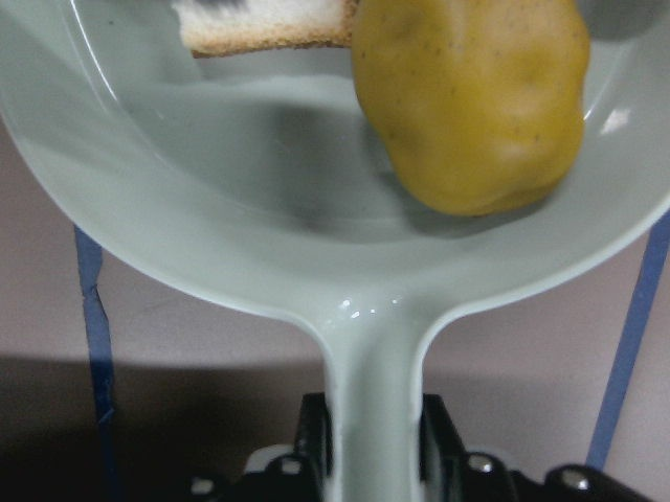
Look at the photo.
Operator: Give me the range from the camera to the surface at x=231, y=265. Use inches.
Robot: approx. 6.1 in
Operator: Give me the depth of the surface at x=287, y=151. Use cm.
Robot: approx. 18.2 cm
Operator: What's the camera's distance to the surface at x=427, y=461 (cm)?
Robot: approx. 13.9 cm
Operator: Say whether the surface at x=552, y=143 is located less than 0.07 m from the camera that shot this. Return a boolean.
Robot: false
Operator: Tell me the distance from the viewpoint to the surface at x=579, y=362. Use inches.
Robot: approx. 8.9 in
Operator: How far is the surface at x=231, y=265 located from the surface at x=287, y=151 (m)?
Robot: approx. 0.052 m
